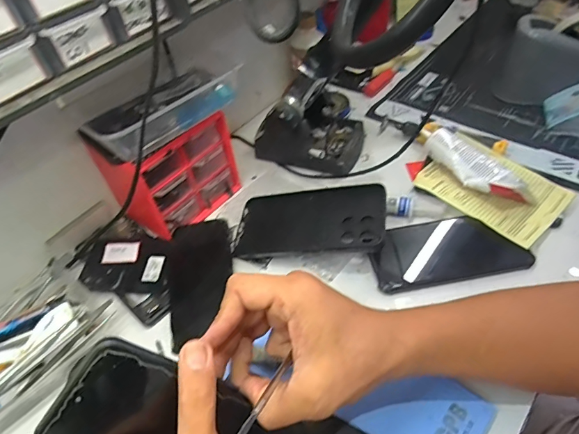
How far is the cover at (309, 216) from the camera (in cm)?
46.1
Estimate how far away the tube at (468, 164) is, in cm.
51.0
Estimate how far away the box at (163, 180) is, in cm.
49.2
